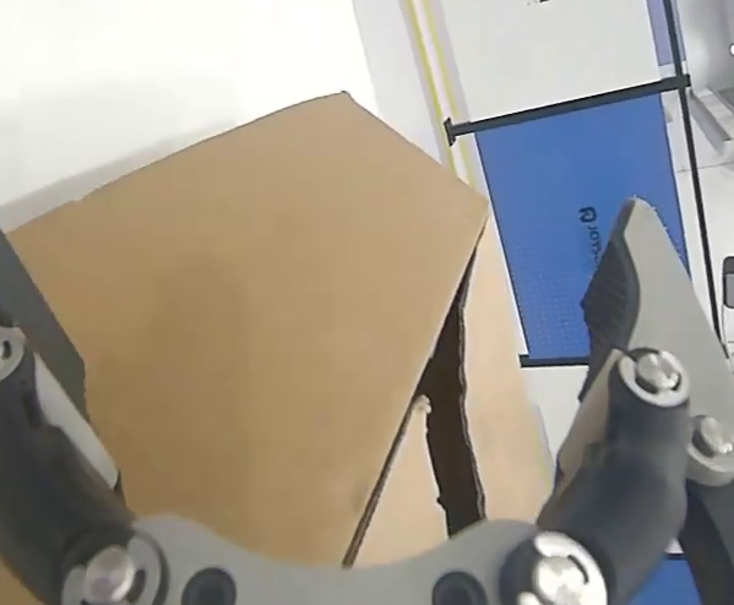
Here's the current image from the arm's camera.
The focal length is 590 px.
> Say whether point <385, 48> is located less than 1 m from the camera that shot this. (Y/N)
N.
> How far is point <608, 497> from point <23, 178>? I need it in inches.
I get 10.0 in.
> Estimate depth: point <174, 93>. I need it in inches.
Approximately 12.8 in.
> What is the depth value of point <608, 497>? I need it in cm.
Roughly 7.6 cm.
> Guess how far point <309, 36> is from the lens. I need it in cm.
Approximately 47.9 cm.
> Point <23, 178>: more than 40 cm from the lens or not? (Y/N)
N.
